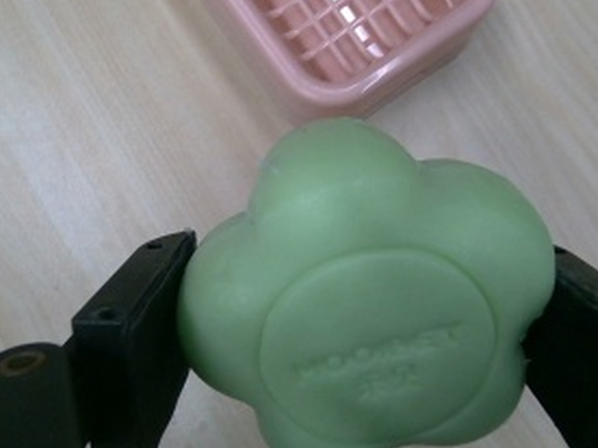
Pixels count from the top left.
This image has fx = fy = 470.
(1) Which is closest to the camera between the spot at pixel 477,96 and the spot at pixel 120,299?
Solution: the spot at pixel 120,299
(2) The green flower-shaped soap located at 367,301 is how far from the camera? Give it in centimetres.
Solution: ~6.8 cm
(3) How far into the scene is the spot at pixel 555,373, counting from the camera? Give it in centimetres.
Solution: ~7.8 cm
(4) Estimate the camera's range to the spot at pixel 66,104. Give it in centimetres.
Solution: ~18.5 cm
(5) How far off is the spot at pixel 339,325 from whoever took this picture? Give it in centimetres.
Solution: ~6.9 cm
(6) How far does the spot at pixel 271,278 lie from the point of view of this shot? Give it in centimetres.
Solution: ~6.9 cm
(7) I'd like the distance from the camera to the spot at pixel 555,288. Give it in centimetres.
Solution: ~7.8 cm
